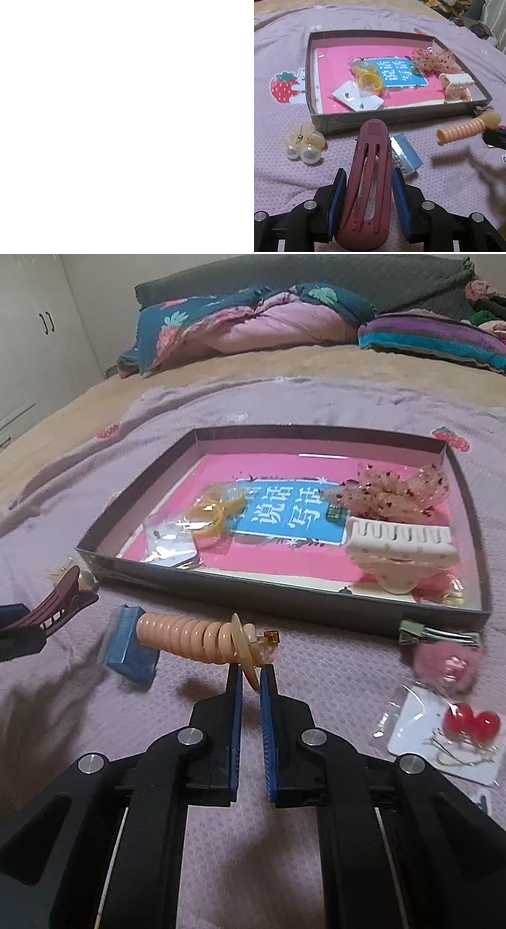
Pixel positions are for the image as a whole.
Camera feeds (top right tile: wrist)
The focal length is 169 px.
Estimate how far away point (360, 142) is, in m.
0.133
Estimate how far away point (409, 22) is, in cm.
47.4
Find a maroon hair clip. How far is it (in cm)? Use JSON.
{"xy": [367, 186], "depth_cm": 10.9}
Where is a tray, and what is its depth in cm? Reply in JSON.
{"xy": [396, 116], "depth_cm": 20.0}
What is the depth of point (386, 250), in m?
0.135
